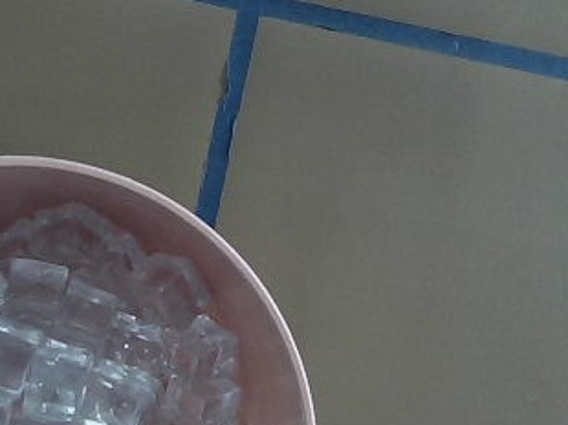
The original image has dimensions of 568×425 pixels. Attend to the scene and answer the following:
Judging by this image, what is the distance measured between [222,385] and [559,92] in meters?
0.21

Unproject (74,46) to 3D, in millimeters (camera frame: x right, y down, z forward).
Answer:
(-94, -75, 377)

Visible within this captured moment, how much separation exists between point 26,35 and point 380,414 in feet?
0.77

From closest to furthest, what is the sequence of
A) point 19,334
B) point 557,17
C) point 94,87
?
point 19,334
point 94,87
point 557,17

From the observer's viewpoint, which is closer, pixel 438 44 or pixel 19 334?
pixel 19 334

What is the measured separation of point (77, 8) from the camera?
37.8 centimetres

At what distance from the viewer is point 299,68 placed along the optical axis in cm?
39.0

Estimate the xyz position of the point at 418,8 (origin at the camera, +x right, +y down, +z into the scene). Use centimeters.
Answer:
(6.1, -9.3, 39.8)

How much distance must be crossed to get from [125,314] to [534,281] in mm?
189

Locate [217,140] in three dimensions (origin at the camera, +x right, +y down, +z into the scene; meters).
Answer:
(-0.030, -0.033, 0.383)

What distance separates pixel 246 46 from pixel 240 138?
0.04 meters

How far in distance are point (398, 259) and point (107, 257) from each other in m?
0.14

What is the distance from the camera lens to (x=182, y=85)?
382mm

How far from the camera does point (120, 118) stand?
1.238ft

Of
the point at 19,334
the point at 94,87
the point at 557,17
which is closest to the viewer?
the point at 19,334

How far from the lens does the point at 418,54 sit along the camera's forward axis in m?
0.40

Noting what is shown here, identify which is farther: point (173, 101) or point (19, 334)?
point (173, 101)

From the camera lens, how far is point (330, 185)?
38.8 cm

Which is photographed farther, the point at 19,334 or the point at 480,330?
the point at 480,330

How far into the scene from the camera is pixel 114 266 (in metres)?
0.33

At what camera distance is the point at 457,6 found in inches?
15.78

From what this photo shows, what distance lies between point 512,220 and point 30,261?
0.22 meters

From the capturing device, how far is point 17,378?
1.013 ft
